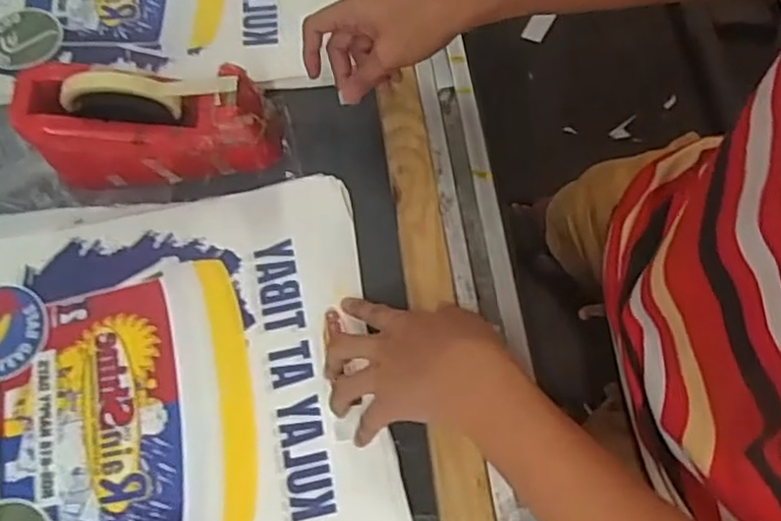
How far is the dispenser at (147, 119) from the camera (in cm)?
58.1
